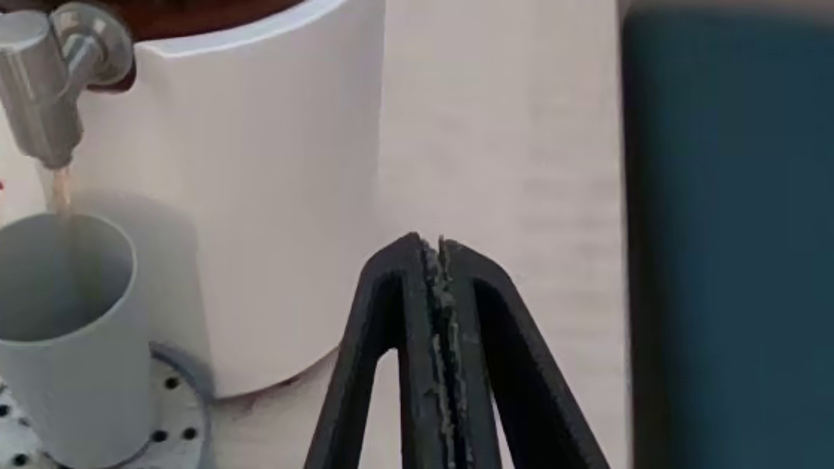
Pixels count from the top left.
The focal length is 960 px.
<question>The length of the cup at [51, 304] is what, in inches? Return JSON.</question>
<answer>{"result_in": 4.8}</answer>
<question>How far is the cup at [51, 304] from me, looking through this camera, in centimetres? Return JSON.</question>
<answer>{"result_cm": 44.8}</answer>
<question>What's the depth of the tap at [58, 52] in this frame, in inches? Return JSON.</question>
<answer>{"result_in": 13.5}</answer>
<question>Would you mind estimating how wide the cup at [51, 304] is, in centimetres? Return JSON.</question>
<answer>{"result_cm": 6.8}</answer>
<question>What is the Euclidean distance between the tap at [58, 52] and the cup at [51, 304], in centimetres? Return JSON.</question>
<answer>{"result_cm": 14.3}</answer>
